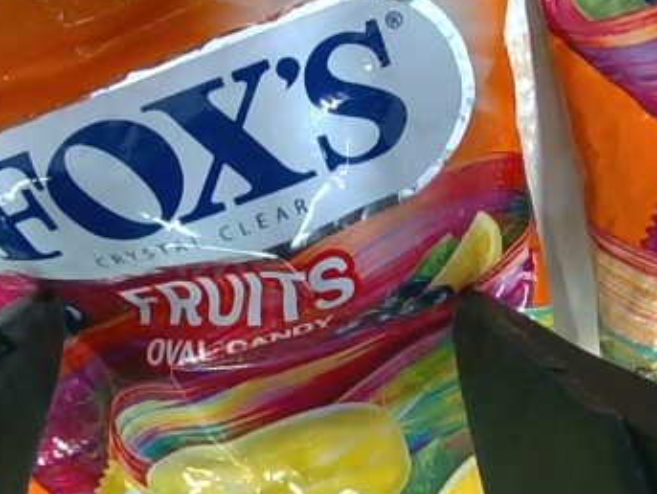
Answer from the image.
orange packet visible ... Yes.
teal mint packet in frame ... No.
